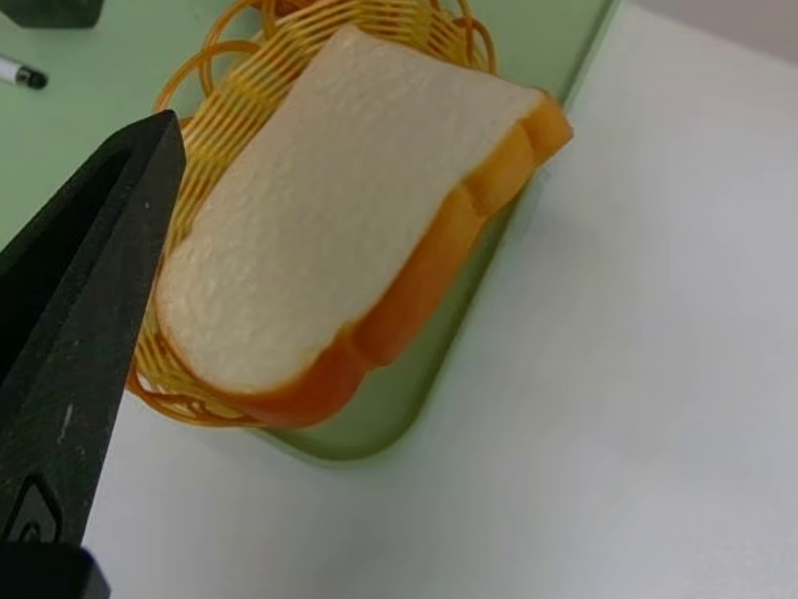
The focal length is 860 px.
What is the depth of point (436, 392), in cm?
32.5
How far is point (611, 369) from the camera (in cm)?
32.3
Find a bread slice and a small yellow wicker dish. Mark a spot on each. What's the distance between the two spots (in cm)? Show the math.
Bread slice: pixel (404, 140), depth ≈ 27.6 cm
Small yellow wicker dish: pixel (410, 12), depth ≈ 33.1 cm
Gap in the image plane ≈ 5.2 cm
Depth gap = 33.1 − 27.6 = 5.5 cm
Straight-line distance = √(gap in the image plane² + depth gap²) = √(5.2² + 5.5²) = 7.6 cm
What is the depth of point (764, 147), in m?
0.344
